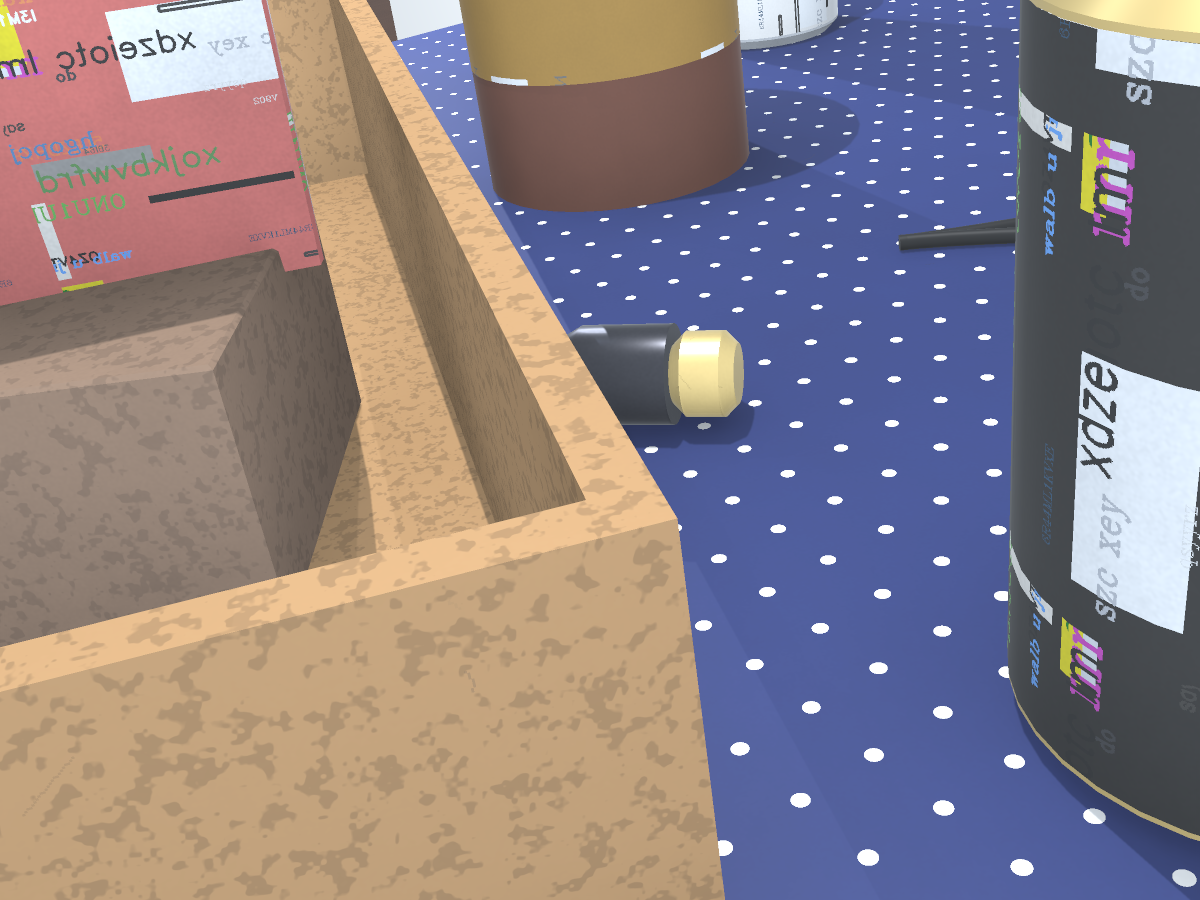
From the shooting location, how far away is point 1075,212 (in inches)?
5.90

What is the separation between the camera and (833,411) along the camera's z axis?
11.44 inches

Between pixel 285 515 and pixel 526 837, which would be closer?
pixel 526 837

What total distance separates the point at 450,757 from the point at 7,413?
12.8 cm

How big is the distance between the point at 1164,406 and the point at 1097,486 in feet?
0.053

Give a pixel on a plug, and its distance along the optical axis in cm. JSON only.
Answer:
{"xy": [662, 370], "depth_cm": 28.1}

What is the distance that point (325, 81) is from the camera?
1.510 ft

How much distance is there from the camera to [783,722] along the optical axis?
0.208m

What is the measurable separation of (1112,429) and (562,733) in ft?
0.242

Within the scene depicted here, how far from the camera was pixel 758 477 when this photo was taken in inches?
10.68

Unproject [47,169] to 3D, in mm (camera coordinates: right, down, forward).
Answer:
(-99, -50, 241)

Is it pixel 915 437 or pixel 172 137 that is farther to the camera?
pixel 915 437

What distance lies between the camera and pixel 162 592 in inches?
9.40

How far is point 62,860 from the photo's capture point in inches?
4.90

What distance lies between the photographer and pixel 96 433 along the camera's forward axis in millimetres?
223

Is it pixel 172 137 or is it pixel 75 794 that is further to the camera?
pixel 172 137

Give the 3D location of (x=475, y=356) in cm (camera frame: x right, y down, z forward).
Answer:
(-2.0, -1.5, 21.5)
